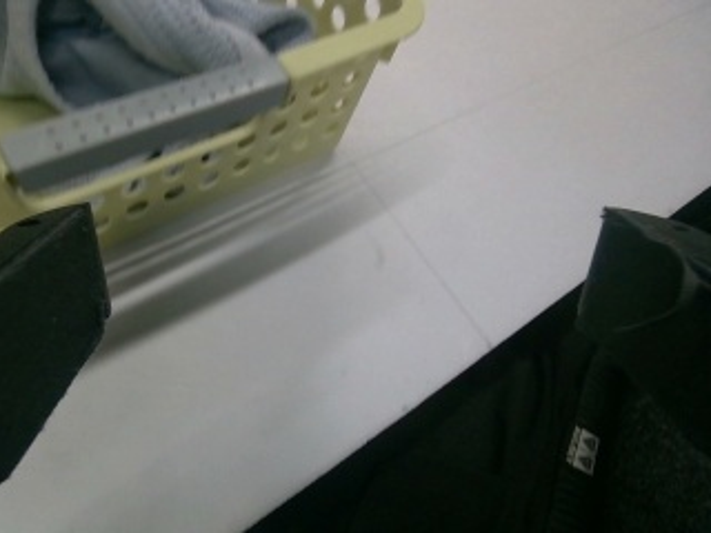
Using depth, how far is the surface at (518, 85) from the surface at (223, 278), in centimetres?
21.7 centimetres
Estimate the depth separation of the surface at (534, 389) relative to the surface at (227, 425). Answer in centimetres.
5.2 centimetres
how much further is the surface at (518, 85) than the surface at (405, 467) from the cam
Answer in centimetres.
11.2 centimetres
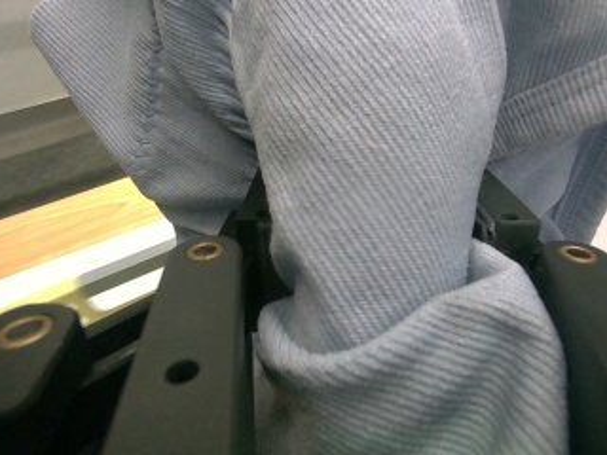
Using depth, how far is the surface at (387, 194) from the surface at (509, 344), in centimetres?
3.0 centimetres
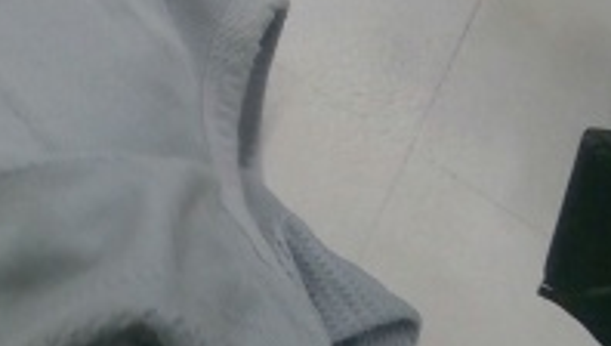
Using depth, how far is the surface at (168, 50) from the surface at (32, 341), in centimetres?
9.8 centimetres
